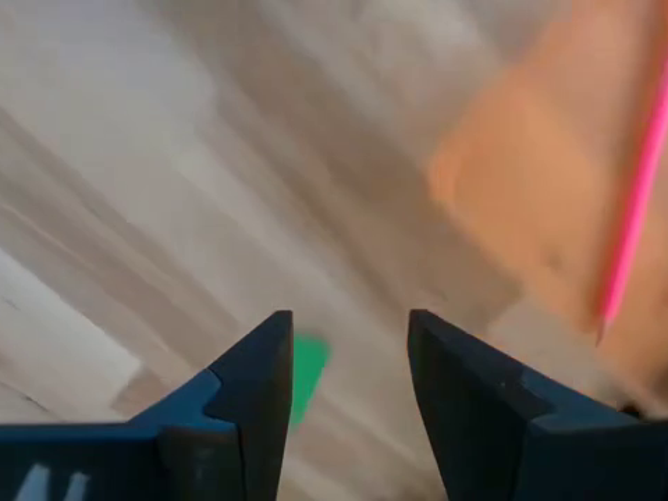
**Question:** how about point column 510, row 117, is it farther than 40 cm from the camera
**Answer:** No

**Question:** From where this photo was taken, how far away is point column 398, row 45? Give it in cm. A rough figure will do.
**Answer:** Approximately 20 cm

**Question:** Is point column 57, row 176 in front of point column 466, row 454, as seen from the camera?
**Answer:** No

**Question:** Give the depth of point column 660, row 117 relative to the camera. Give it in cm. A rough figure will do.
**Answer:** Approximately 21 cm

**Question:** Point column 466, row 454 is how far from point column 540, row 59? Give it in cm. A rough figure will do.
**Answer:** Approximately 19 cm

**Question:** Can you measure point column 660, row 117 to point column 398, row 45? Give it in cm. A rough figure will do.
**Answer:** Approximately 12 cm

